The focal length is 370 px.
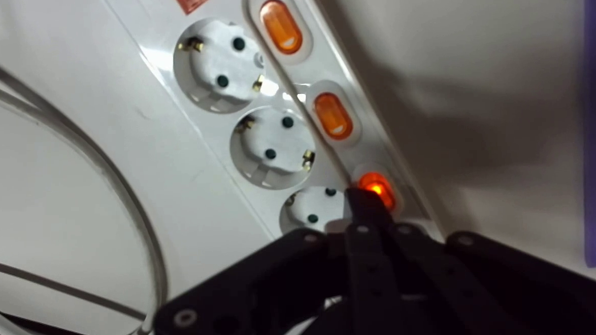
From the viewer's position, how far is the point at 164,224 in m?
0.239

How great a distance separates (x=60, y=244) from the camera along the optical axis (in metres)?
0.257

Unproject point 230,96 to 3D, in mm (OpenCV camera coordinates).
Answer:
(-33, -35, 182)

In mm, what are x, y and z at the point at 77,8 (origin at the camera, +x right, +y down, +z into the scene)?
(-113, -82, 193)

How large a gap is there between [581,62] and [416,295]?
5.81 inches

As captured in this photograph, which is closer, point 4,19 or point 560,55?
point 560,55

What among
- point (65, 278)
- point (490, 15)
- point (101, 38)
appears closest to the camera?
point (490, 15)

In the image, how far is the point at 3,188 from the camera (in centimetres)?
24.4

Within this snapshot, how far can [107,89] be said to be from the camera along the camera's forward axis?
20.8cm

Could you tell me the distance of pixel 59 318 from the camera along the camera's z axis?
11.31 inches

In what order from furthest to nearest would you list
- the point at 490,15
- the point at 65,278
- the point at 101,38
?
the point at 65,278
the point at 101,38
the point at 490,15

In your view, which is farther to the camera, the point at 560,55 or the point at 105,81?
the point at 105,81

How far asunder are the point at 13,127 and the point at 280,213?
172mm

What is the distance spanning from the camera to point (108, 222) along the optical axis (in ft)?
0.801

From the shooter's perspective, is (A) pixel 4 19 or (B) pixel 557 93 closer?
(B) pixel 557 93

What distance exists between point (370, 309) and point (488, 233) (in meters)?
0.161

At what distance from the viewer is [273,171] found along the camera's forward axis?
195mm

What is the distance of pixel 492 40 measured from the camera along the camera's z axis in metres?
0.174

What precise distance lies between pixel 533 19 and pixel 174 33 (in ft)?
0.526

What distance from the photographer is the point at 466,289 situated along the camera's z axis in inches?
3.57

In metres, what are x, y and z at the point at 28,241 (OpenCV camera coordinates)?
(-0.189, 0.052, 0.260)

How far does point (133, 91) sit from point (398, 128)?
146 mm

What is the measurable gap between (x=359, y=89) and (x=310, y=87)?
22mm
